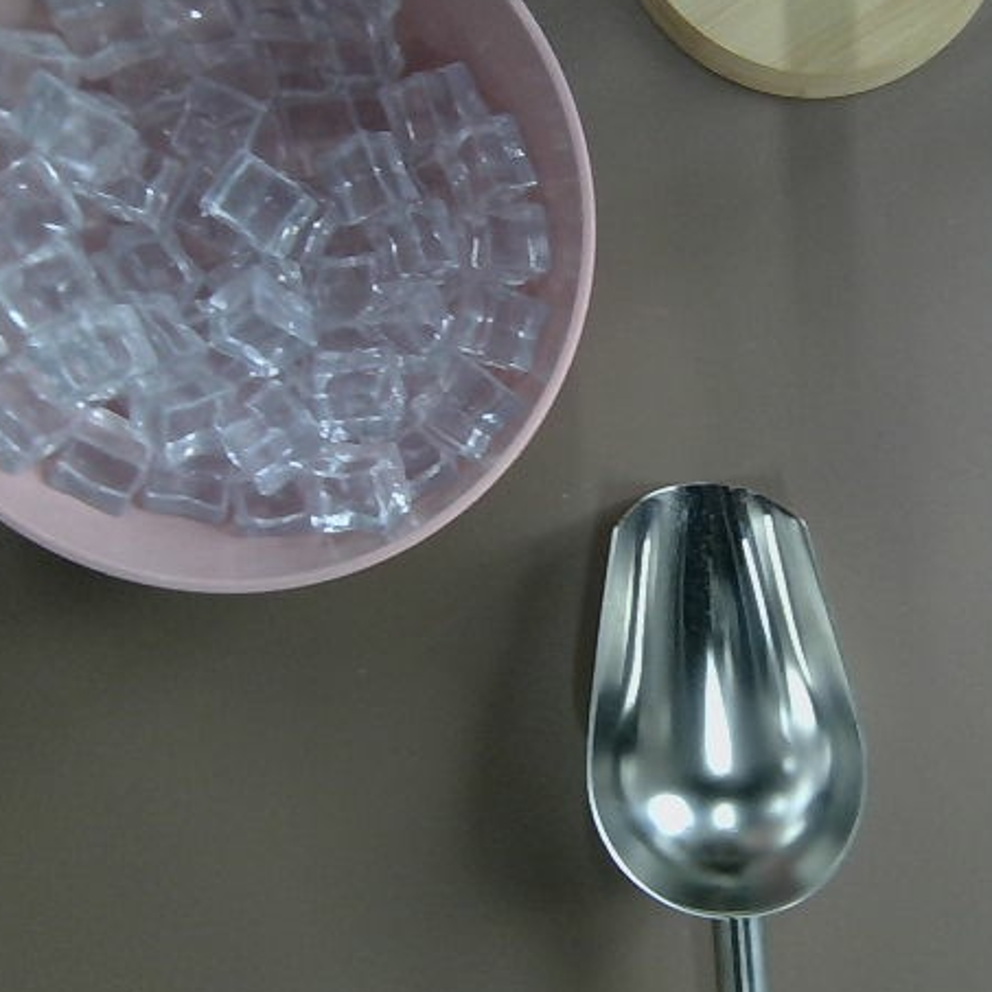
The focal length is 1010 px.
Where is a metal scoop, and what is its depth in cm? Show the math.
Location: (728, 758)
Edge pixels: (590, 744), (861, 744)
Span in pixels = 861 - 590 = 271 px
True span ≈ 10.1 cm
Distance = focal length × true span / span in pixels = 1010 × 10.1 / 271 = 37.6 cm
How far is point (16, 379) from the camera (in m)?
0.294
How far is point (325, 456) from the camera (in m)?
0.322
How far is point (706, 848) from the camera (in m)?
0.365
